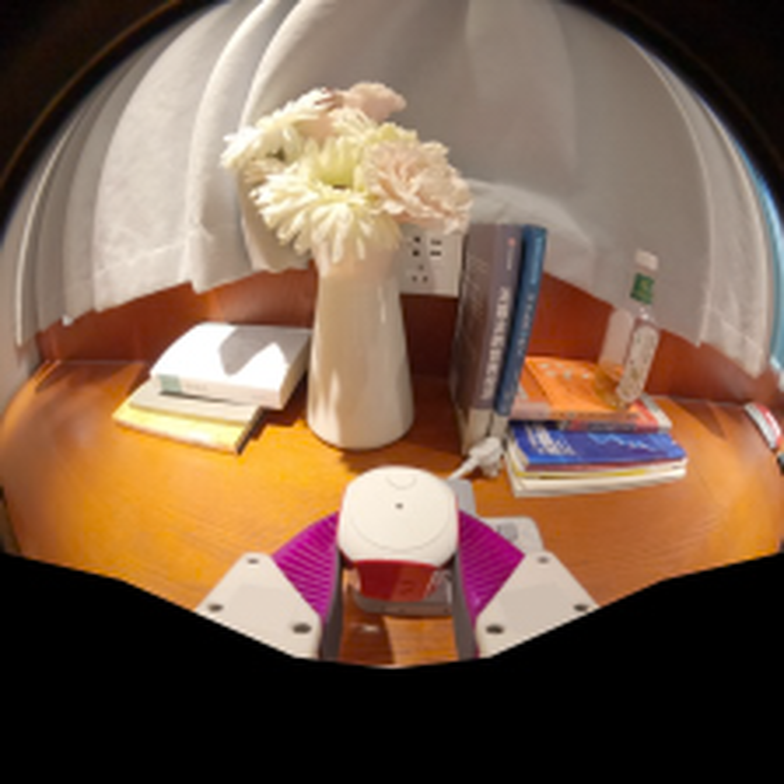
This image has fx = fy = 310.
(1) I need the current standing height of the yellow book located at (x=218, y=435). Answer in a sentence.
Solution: The yellow book located at (x=218, y=435) rises 2.0 centimeters from the work surface.
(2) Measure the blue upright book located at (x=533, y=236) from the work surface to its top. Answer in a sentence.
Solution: In this pose, the height of the blue upright book located at (x=533, y=236) is 23.4 centimeters.
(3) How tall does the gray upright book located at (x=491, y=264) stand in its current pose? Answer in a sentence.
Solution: In this pose, the height of the gray upright book located at (x=491, y=264) is 23.0 centimeters.
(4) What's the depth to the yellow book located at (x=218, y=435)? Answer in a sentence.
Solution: The camera is separated from the yellow book located at (x=218, y=435) by 31.6 centimeters.
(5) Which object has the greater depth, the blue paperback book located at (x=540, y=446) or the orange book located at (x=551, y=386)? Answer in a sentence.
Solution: Given the blue paperback book located at (x=540, y=446) and the orange book located at (x=551, y=386), the farther one from the lens is the orange book.
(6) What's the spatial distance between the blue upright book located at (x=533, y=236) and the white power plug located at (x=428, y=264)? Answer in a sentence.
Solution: distance from the blue upright book located at (x=533, y=236) to the white power plug located at (x=428, y=264) is roughly 16.5 centimeters
